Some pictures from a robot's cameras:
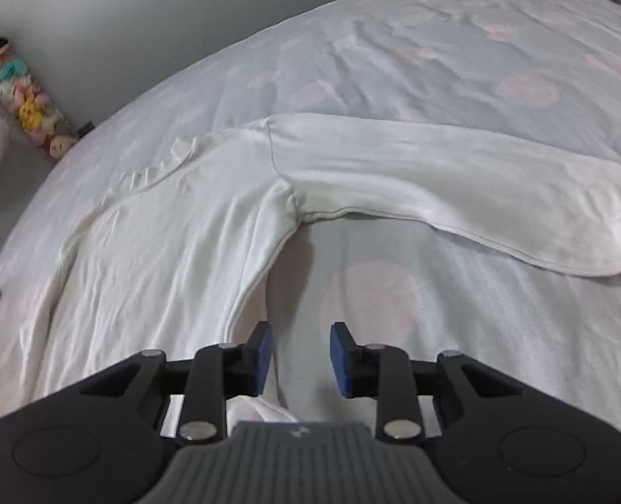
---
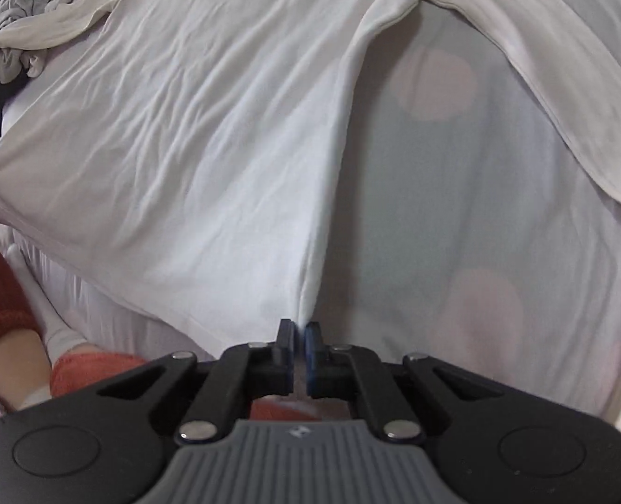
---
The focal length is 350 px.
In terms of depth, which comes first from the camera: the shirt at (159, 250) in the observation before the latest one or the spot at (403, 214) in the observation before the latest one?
spot at (403, 214) in the observation before the latest one

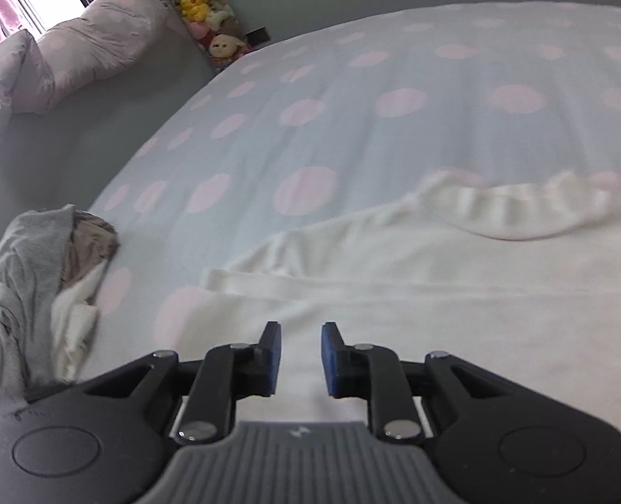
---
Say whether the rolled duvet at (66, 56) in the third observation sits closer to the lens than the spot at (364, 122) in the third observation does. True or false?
false

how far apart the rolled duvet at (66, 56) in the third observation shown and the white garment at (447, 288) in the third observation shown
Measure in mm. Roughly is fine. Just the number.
1539

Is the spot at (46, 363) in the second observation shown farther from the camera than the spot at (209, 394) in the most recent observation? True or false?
true

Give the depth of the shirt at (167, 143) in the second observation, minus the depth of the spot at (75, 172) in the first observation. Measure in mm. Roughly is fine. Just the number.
-466

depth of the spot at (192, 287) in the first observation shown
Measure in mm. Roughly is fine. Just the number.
291

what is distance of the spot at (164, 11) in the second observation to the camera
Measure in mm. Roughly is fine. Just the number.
336

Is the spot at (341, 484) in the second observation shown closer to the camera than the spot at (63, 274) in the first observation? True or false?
true

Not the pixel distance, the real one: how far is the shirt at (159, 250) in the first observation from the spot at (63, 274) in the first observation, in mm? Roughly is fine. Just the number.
199

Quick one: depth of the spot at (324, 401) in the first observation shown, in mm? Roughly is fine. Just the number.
193

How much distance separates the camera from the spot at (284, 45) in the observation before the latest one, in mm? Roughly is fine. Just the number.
278

